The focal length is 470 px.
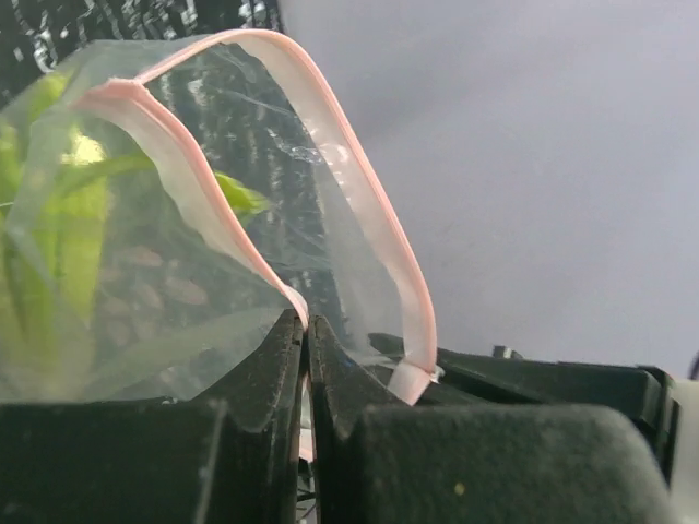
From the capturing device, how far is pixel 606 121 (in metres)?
0.637

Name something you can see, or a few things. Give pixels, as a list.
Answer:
- zipper (384, 202)

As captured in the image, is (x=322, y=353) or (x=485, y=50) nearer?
(x=322, y=353)

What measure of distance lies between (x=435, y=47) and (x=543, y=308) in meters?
0.423

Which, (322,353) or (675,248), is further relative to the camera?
(675,248)

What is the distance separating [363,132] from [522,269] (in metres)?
0.341

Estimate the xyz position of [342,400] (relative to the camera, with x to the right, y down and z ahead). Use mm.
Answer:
(-1, 23, 78)

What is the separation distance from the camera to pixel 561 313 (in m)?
0.699

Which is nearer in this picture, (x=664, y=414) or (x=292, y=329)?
(x=292, y=329)

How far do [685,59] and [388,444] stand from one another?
73.1 cm

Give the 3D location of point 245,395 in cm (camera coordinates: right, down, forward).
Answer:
(-1.8, 2.3, 8.0)

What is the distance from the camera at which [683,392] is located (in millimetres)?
211

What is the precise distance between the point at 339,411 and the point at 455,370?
163 mm

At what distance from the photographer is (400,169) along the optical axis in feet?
2.584

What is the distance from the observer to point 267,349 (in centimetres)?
10.6

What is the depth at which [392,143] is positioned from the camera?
78.9 cm

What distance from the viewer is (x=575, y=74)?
0.647 m

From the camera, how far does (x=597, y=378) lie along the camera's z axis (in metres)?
0.212
